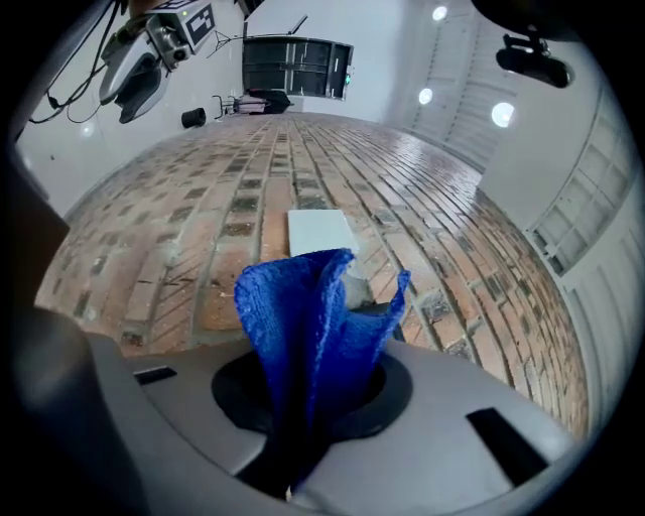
What's the distance between the point at (208, 226) and the point at (184, 196), in meters? Round it. Leave out the unit.
=> 0.15
Identify the one closer to the camera: the point at (411, 155) or the point at (302, 210).
=> point at (302, 210)
From this vantage point, how far off is the point at (184, 196), in meters? Round it. Leave out the unit.
=> 0.25
